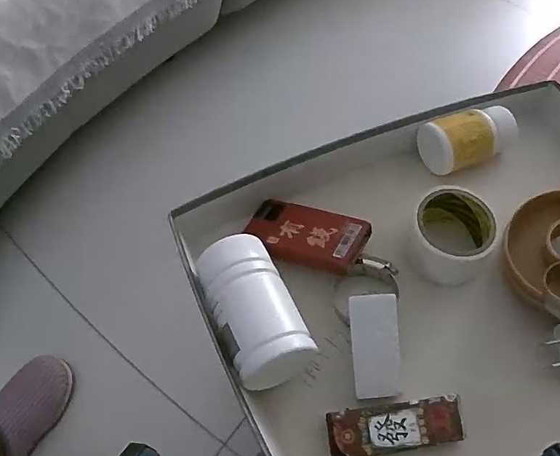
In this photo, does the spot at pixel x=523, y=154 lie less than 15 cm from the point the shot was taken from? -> No
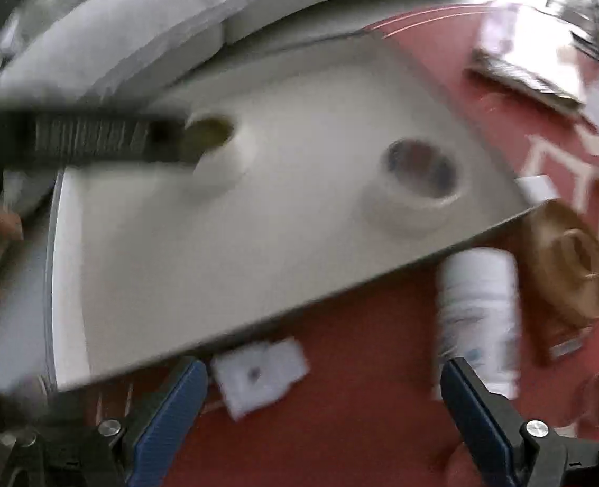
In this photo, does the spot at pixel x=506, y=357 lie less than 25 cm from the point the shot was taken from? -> Yes
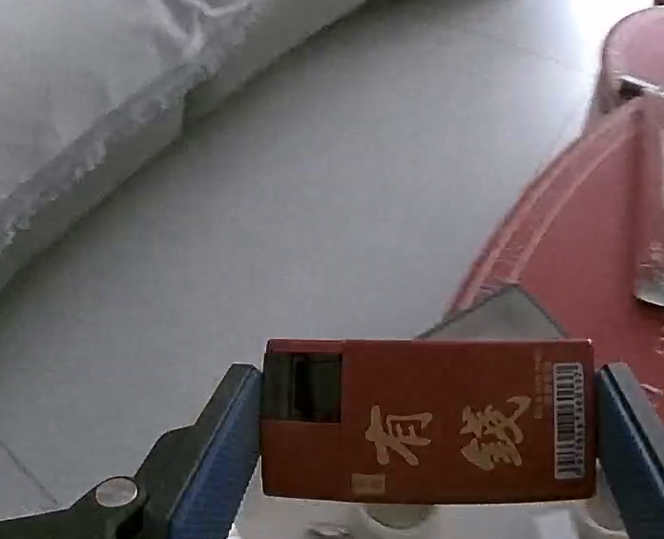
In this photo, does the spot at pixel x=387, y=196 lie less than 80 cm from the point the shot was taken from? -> No
